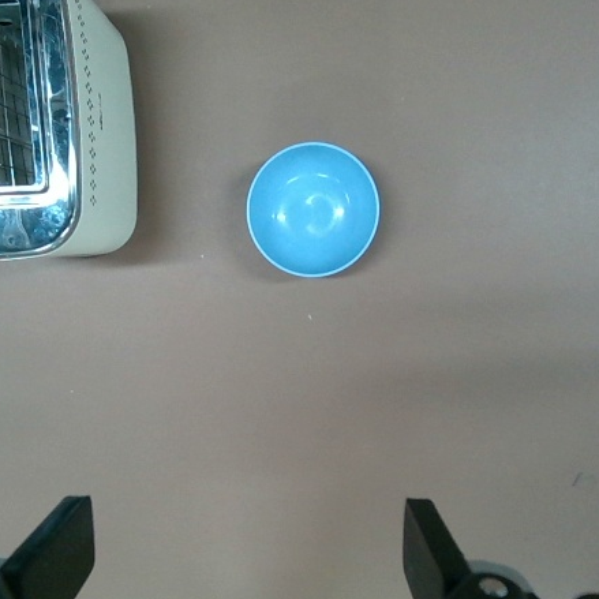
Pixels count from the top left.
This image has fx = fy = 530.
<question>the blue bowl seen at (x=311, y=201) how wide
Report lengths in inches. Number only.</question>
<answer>5.4</answer>
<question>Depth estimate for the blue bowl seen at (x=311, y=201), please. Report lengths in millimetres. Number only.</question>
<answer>571</answer>
